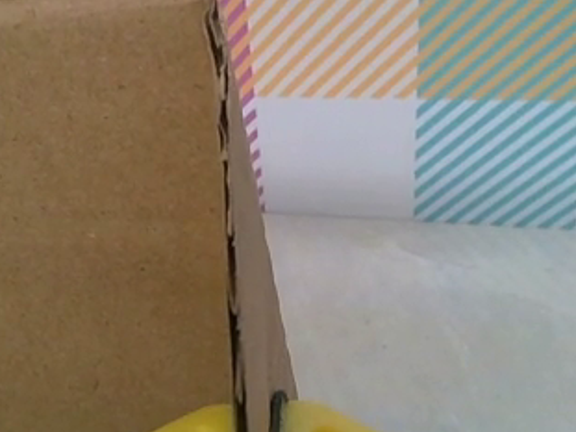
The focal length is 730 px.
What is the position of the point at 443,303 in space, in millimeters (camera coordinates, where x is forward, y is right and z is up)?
(366, 76, -42)

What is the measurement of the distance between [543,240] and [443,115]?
0.088 meters

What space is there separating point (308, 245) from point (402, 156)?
7.2 cm

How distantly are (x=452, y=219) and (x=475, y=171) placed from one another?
0.033m

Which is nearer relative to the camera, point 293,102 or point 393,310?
point 393,310

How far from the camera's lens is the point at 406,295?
0.373 m

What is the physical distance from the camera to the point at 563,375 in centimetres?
32.3

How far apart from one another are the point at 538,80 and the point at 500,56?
0.074ft

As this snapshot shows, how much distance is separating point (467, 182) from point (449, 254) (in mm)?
42

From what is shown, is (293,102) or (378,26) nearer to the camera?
(378,26)

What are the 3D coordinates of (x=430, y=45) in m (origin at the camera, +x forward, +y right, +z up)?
(0.365, 0.071, 0.086)

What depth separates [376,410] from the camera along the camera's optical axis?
0.314 m

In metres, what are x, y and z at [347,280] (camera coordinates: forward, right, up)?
(0.385, 0.031, -0.033)

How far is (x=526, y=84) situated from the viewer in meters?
0.368

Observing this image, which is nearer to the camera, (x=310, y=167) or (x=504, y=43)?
(x=504, y=43)

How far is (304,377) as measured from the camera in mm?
331

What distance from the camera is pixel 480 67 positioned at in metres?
0.367

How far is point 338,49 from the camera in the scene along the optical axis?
1.229 feet

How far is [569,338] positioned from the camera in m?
0.342

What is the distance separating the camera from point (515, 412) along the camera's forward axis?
309 mm

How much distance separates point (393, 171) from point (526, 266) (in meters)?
0.086
